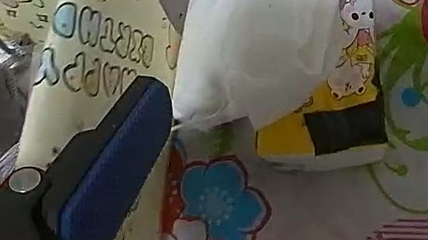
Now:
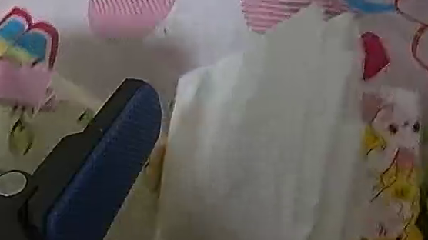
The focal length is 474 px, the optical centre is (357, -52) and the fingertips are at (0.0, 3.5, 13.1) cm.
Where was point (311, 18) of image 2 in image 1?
out of view
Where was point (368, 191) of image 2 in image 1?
[336, 58]
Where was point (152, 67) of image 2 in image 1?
out of view
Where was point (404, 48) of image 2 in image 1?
out of view
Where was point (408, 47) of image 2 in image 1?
out of view
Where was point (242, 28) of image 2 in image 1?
out of view
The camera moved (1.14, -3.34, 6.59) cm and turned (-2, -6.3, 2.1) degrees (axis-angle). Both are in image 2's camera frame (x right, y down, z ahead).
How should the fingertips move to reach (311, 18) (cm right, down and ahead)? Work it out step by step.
In image 1: out of view, so can't triangulate
Estimated depth ≈ 12.5 cm
Right of the camera = (x - centre x) · depth / focal length = (311 - 357) · 12.5 / 474 = -1.2 cm
Down from the camera = (y - centre y) · depth / focal length = (18 - (-52)) · 12.5 / 474 = 1.8 cm
From the fingertips = (right, down, depth) - fingertips = (-1.2, 1.8, 12.5) - (0.0, 3.5, 13.1) = (-1.2, -1.7, -0.6) cm
Between the fingers? maybe
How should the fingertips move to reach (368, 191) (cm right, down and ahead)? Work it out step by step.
In image 1: (336, 58)
Lens distortion: too large to triangulate
Estimated depth ≈ 12.8 cm
Right of the camera ≈ 0.3 cm
Down from the camera ≈ 7.2 cm
From the fingertips = (right, down, depth) - fingertips = (0.3, 7.2, 12.8) - (0.0, 3.5, 13.1) = (0.3, 3.7, -0.3) cm
Between the fingers? no
